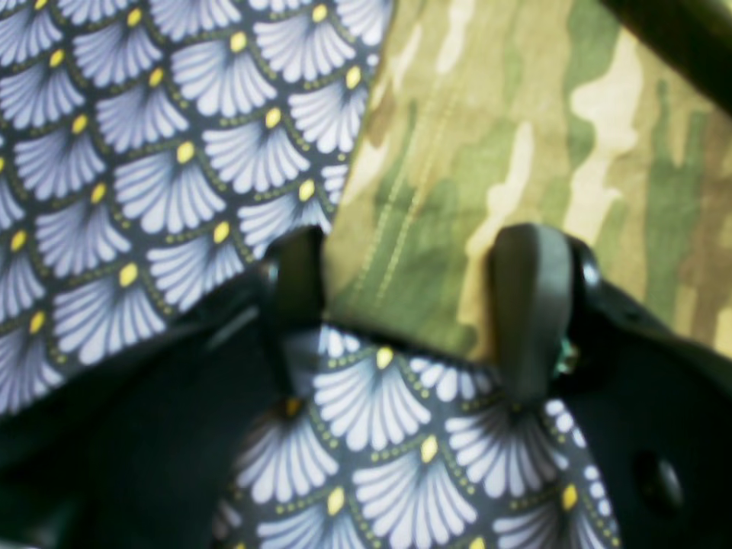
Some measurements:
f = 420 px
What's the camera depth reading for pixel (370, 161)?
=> around 0.117 meters
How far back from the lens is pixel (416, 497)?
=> around 0.106 meters
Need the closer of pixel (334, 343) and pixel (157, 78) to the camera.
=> pixel (334, 343)
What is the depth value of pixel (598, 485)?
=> around 0.099 meters
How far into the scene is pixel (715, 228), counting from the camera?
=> around 0.102 meters
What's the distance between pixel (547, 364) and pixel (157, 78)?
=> around 0.143 meters
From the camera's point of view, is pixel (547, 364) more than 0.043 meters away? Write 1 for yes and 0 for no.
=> 1
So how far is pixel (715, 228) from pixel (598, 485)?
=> around 0.076 meters
